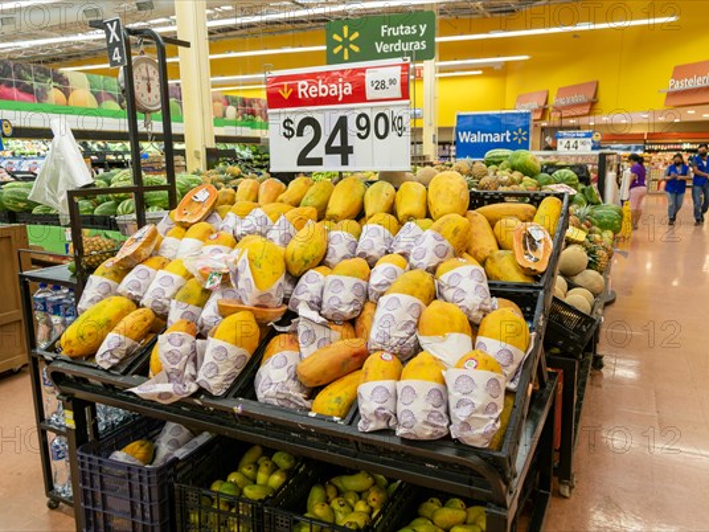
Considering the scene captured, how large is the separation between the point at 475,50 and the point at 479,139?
1309 centimetres

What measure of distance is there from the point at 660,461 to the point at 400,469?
6.67 ft

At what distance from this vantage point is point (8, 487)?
2654 mm

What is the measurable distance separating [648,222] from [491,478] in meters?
12.4

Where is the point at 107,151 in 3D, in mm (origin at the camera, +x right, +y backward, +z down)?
(-4026, -9560, -1868)

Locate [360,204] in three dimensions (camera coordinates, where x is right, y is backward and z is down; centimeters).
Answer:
(2, -210, -22)

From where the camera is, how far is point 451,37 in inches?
567

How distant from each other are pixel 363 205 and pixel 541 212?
2.08 ft

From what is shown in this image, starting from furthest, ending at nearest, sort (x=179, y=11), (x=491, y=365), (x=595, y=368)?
(x=179, y=11) → (x=595, y=368) → (x=491, y=365)

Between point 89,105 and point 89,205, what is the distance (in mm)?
6345

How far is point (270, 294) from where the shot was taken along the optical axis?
1638 millimetres

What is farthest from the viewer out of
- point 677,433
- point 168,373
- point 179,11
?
point 179,11

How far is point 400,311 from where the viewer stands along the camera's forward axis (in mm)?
1477

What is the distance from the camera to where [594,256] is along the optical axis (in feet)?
11.6

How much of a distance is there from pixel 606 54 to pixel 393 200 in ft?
59.6

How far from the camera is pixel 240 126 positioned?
42.5 ft

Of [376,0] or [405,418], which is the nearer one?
[405,418]

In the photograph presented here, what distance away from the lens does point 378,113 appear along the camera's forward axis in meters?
2.09

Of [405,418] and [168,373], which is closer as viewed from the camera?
[405,418]

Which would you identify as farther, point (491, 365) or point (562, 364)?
point (562, 364)

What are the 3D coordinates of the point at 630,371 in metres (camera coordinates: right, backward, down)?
(1.90, -3.96, 0.72)

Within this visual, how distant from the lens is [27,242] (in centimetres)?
407

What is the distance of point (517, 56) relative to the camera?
18.6 meters
